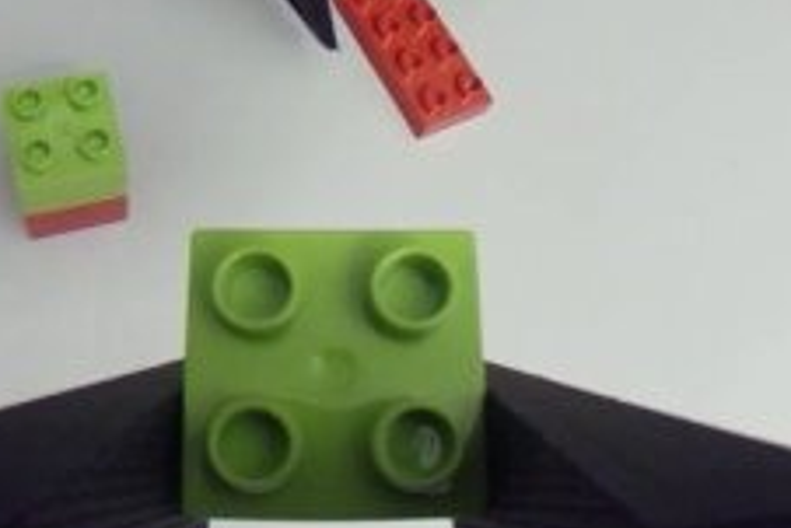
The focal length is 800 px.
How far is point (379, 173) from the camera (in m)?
0.27
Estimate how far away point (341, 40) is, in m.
0.29
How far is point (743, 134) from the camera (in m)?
0.33
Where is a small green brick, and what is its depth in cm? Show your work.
Location: (61, 117)
Edge pixels: (51, 82), (78, 205)
Span in the image = sqrt((78 - 51)^2 + (205 - 82)^2) = 126 px
Real span ≈ 3.5 cm
Distance from the camera = focal length * real span / span in the image = 800 * 3.5 / 126 = 22.2 cm
